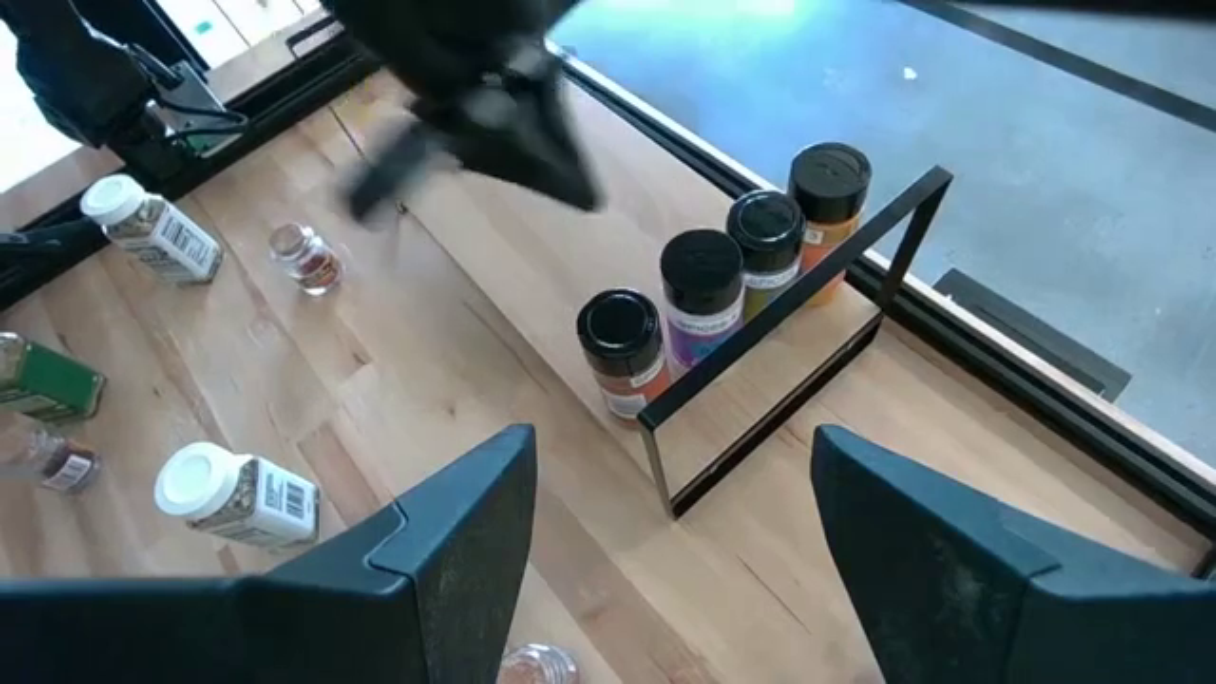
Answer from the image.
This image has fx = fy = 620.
Which should a helper touch first if told to work through the objects from right to left in this photo, the black-lidded jar at column 703, row 257 or the white-lidded jar at column 238, row 496? Return JSON.
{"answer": "the black-lidded jar"}
Viewed upside down, would the white-lidded jar at column 238, row 496 look lower in the photo than the black-lidded jar at column 703, row 257? Return JSON.
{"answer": "no"}
Someone faces the lens and wants the black-lidded jar at column 703, row 257. Starting from the white-lidded jar at column 238, row 496, which way should they reach, their left or right? Return JSON.
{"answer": "left"}
A graduated filter darkens the photo progressively toward its top edge. Which of the black-lidded jar at column 703, row 257 or the white-lidded jar at column 238, row 496 gets darkened more? Return JSON.
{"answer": "the black-lidded jar"}
